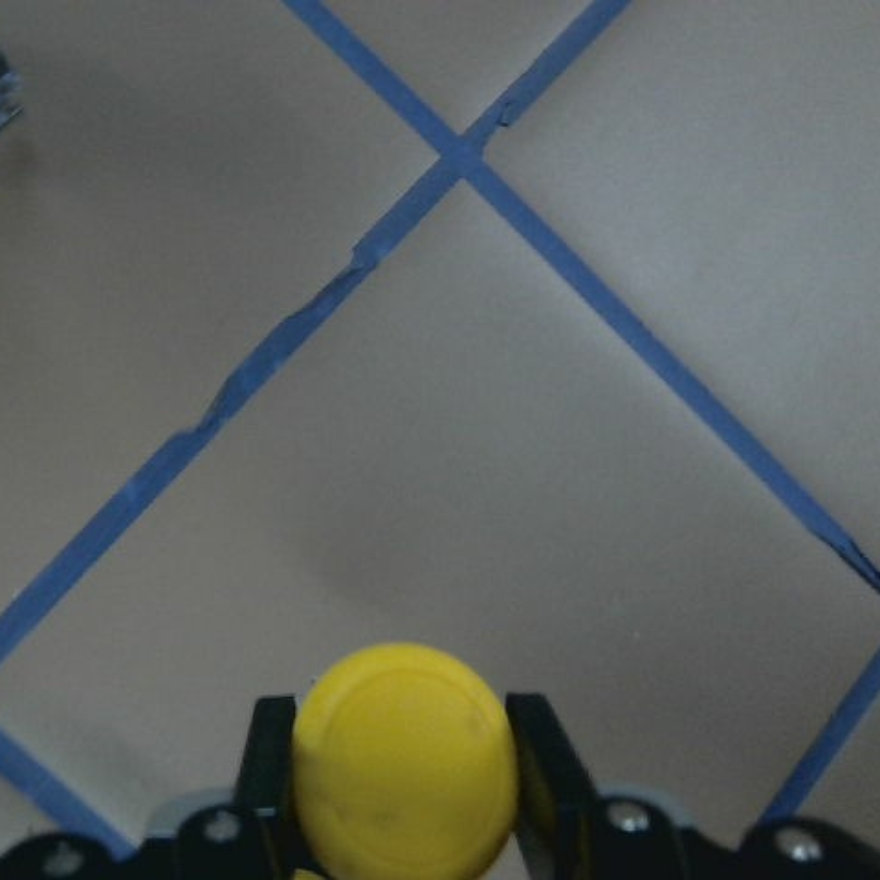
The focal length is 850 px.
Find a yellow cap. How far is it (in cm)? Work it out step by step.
Pixel: (407, 780)
Endpoints: (294, 761), (514, 761)
Span in the image = 514 - 294 = 220 px
Real span ≈ 3.6 cm
Distance from the camera = focal length · real span / span in the image = 850 · 3.6 / 220 = 13.9 cm
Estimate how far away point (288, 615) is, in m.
0.264
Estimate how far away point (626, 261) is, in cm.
30.0
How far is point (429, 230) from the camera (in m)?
0.285
